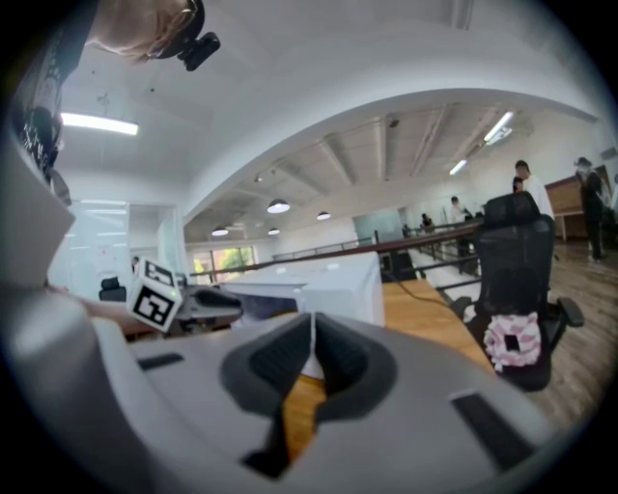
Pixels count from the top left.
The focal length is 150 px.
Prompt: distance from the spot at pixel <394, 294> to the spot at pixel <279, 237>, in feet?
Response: approx. 18.3 feet

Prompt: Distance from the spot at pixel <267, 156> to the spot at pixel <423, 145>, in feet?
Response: approx. 14.3 feet

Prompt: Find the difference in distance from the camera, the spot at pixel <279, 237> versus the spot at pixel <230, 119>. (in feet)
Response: approx. 13.7 feet

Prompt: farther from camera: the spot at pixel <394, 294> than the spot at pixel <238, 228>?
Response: no

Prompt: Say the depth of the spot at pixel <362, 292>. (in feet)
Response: approx. 0.6 feet

